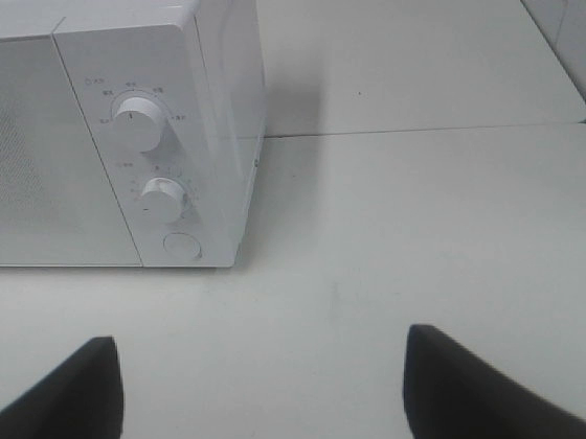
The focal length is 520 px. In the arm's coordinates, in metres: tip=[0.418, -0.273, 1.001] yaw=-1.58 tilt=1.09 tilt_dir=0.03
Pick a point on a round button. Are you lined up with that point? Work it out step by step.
Round button: at (182, 246)
Going straight down, the gripper lands: below the picture
Offset right in the picture: about -0.074 m
Offset up in the picture: about 0.257 m
Picture right, in the arm's axes = (cos(yaw), sin(yaw)) = (cos(-1.58), sin(-1.58)) = (-0.009, -1.000)
Picture up, in the arm's axes = (-sin(yaw), cos(yaw)) = (1.000, -0.009)
Move = offset right * picture right + offset up * picture up = -0.074 * (-0.009, -1.000) + 0.257 * (1.000, -0.009) = (0.258, 0.072) m
New position = tip + move = (0.418, -0.273) + (0.258, 0.072) = (0.676, -0.201) m
Distance to move = sqrt(0.258^2 + 0.072^2) = 0.268 m
Lined up (within 0.02 m)? 0.268 >= 0.02, so no
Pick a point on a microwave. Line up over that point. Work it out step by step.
Microwave: at (89, 130)
Going straight down, the gripper lands: below the picture
Offset right in the picture: about -0.132 m
Offset up in the picture: about 0.279 m
Picture right, in the arm's axes = (cos(yaw), sin(yaw)) = (cos(-1.58), sin(-1.58)) = (-0.009, -1.000)
Picture up, in the arm's axes = (-sin(yaw), cos(yaw)) = (1.000, -0.009)
Move = offset right * picture right + offset up * picture up = -0.132 * (-0.009, -1.000) + 0.279 * (1.000, -0.009) = (0.280, 0.129) m
New position = tip + move = (0.418, -0.273) + (0.280, 0.129) = (0.698, -0.144) m
Distance to move = sqrt(0.280^2 + 0.129^2) = 0.308 m
Lined up to begin with (within 0.02 m)? 0.308 >= 0.02, so no
